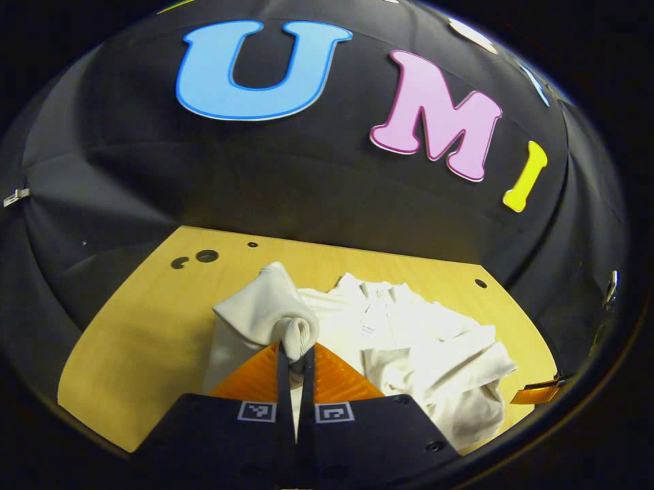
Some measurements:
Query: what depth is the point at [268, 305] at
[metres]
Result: I'd estimate 0.151 m.
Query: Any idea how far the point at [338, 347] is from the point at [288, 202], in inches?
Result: 14.0 in
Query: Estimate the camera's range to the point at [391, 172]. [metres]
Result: 0.449 m.
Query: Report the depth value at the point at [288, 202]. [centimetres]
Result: That's 48.0 cm.
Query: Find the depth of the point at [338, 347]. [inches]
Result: Its depth is about 11.7 in.
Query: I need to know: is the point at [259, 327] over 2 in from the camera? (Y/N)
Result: Y.
